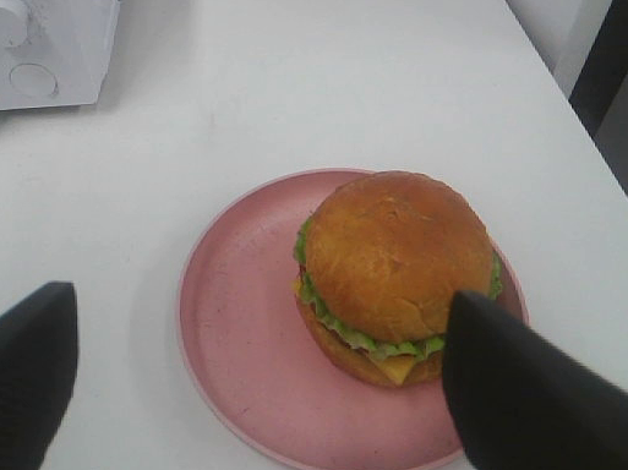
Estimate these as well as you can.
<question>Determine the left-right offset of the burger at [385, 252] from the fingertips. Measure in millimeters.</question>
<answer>right by 64 millimeters</answer>
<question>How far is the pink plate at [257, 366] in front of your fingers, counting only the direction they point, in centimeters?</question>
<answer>20.4 centimeters</answer>
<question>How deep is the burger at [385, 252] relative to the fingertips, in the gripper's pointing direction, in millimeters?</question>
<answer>174 millimeters</answer>
